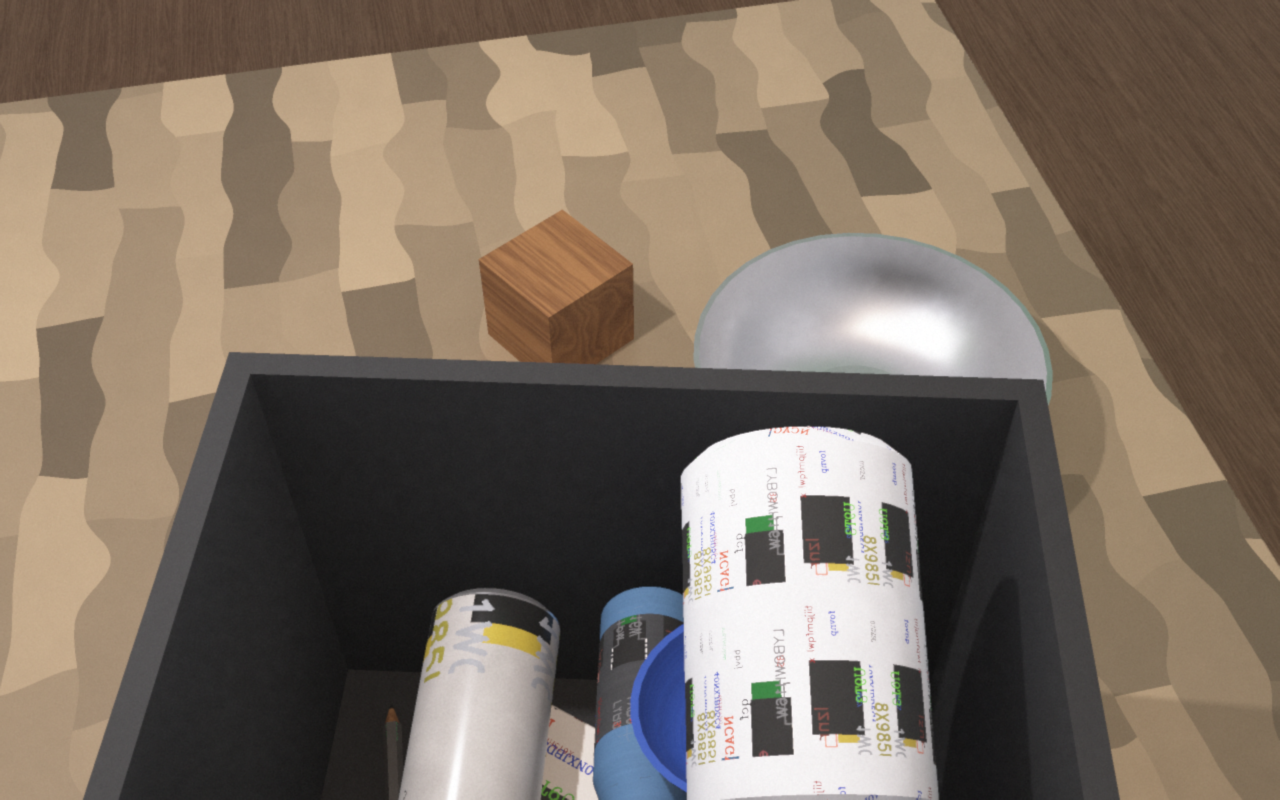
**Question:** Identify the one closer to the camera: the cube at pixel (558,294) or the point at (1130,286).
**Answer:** the cube at pixel (558,294)

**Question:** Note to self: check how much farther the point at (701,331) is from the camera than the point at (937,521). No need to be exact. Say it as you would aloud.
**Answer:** nineteen centimetres

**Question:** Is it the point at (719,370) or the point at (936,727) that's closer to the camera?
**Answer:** the point at (719,370)

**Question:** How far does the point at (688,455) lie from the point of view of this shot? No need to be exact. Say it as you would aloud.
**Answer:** fifty-three centimetres

